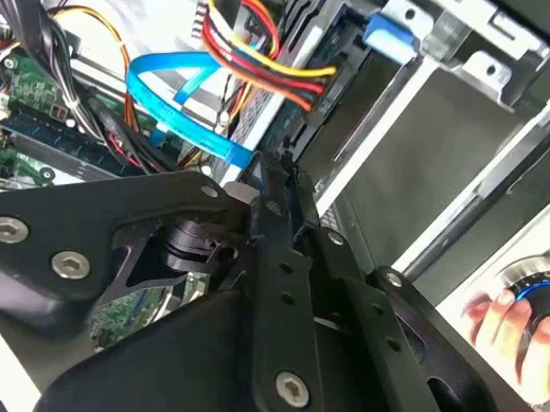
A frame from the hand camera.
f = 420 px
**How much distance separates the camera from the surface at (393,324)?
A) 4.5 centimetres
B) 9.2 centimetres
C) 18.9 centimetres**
B) 9.2 centimetres

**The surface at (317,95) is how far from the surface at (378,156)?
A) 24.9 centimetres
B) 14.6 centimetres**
B) 14.6 centimetres

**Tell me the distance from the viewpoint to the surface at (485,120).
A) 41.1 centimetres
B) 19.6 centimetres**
B) 19.6 centimetres

